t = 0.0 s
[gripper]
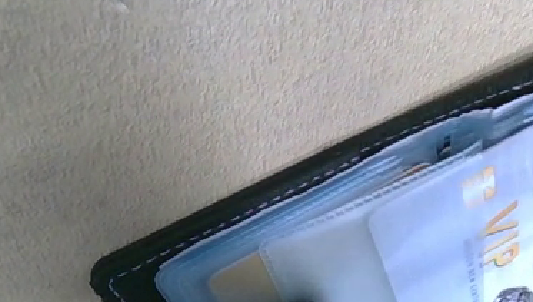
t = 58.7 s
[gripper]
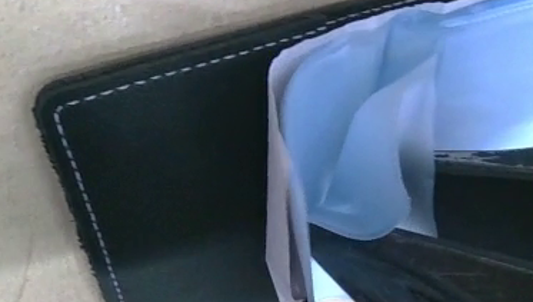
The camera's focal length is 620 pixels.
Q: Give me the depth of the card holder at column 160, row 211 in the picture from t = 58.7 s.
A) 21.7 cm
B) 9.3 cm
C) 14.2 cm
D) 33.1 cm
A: C)
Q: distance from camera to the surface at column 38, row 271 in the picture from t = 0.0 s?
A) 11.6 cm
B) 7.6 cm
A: A)
